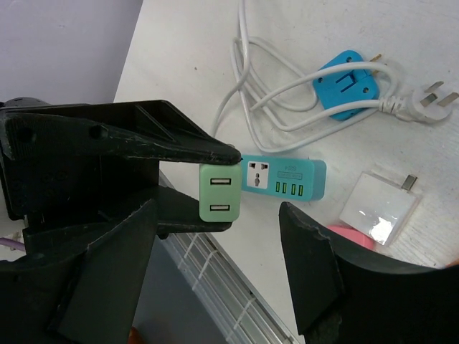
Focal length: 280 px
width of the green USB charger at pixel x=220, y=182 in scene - 1.0 inches.
